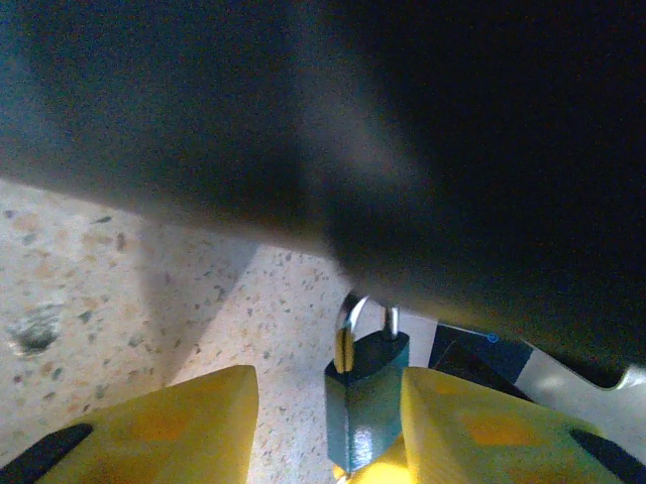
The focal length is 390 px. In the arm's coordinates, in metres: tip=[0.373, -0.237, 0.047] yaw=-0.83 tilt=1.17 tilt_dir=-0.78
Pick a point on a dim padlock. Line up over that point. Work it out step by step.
Dim padlock: pixel (365, 403)
Going straight down, the gripper lands at: (328, 385)
Offset right in the image ~ -0.001 m
Offset up in the image ~ -0.001 m
Image right, in the arm's axes = (cos(yaw), sin(yaw)) = (cos(-0.83), sin(-0.83)) = (0.675, -0.738)
Image up, in the arm's axes = (-sin(yaw), cos(yaw)) = (0.738, 0.675)
Move = offset right * image right + offset up * image up = -0.001 * (0.675, -0.738) + (-0.001) * (0.738, 0.675) = (-0.001, 0.000) m
Target = tip + move = (0.373, -0.237) + (-0.001, 0.000) = (0.372, -0.237) m
Length of the move = sqrt((-0.001)**2 + 0.000**2) = 0.001 m
Lined up already (within 0.02 m)? 0.001 < 0.02, so yes
